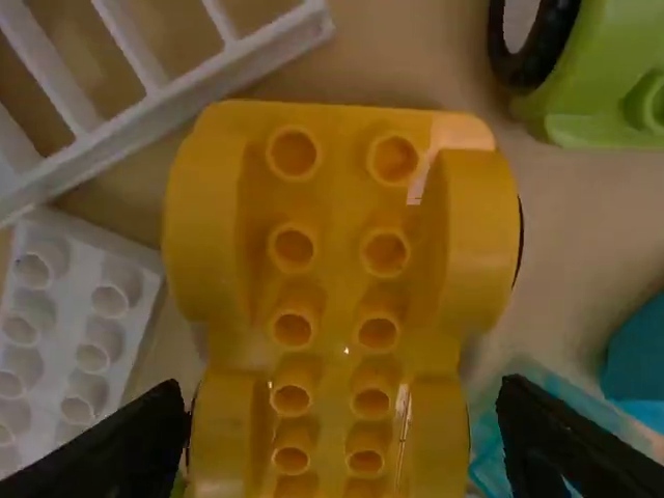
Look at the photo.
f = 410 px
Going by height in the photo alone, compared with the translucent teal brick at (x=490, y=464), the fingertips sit higher.
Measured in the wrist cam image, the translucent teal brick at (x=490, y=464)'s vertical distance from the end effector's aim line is 0.030 metres down.
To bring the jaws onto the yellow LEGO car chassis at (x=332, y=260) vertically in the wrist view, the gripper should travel 0.038 metres up.
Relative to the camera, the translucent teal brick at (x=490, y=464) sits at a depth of 0.113 metres.
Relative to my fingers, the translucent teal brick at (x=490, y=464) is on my right.
